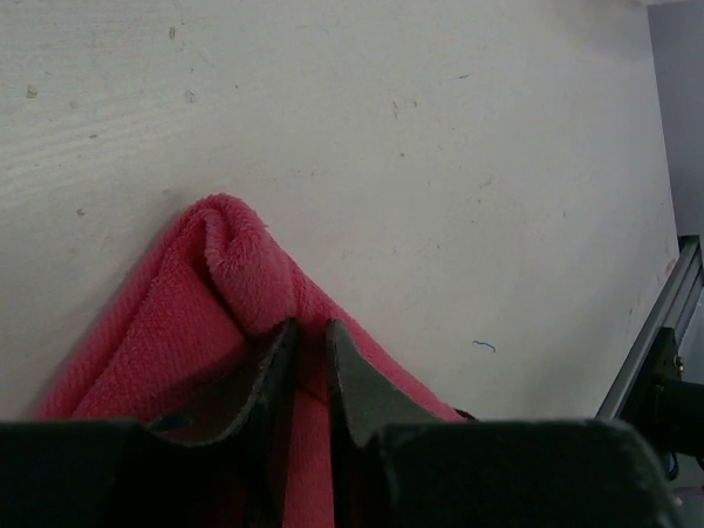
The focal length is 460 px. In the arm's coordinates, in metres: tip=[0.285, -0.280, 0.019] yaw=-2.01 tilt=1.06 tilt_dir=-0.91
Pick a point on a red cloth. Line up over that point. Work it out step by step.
Red cloth: pixel (216, 282)
Spot straight below the gripper: (311, 326)
Gap right in the picture ≈ -0.034 m
Gap up in the picture ≈ 0.014 m
Picture right, in the arm's axes = (cos(yaw), sin(yaw)) = (cos(-2.01), sin(-2.01)) = (-0.425, -0.905)
Picture up, in the arm's axes = (-sin(yaw), cos(yaw)) = (0.905, -0.425)
Move = gap right * picture right + gap up * picture up = -0.034 * (-0.425, -0.905) + 0.014 * (0.905, -0.425) = (0.027, 0.025) m
New position = tip + move = (0.285, -0.280) + (0.027, 0.025) = (0.312, -0.255) m
Length of the move = sqrt(0.027^2 + 0.025^2) = 0.037 m
Lined up before moving (within 0.02 m)? 0.037 >= 0.02, so no
